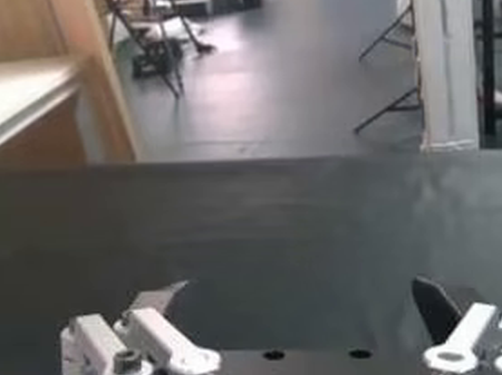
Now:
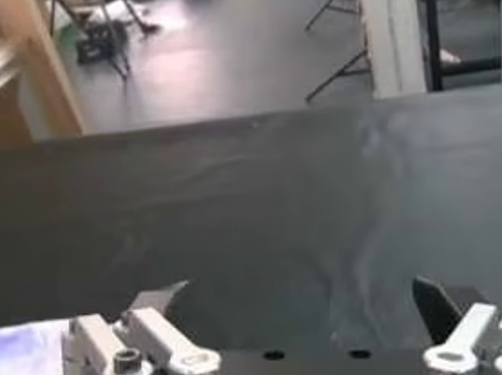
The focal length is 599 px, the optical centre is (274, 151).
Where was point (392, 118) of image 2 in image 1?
[445, 173]
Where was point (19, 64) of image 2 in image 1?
[79, 80]
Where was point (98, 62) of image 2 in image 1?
[152, 78]
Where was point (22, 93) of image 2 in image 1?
[80, 109]
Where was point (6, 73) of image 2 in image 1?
[67, 89]
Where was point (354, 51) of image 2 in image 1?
[406, 87]
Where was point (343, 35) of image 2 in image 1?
[396, 68]
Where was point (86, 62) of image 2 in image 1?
[140, 77]
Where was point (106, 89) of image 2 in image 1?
[158, 106]
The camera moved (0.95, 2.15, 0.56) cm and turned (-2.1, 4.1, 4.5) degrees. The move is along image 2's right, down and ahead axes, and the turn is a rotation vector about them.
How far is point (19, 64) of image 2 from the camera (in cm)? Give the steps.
Same point in image 1: (79, 80)
Lens distortion: small
With the camera's turn undone = (79, 80) rotated by (2.1, -4.1, -4.5) degrees = (23, 73)
Disparity in y = 73 − 64 = 9 px, too small to triangulate
Estimated depth ≈ 132.7 cm
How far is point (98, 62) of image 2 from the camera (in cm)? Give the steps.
Same point in image 1: (152, 78)
Lens distortion: small
With the camera's turn undone = (152, 78) rotated by (2.1, -4.1, -4.5) degrees = (100, 66)
Disparity in y = 66 − 62 = 4 px, too small to triangulate
Estimated depth ≈ 384.6 cm
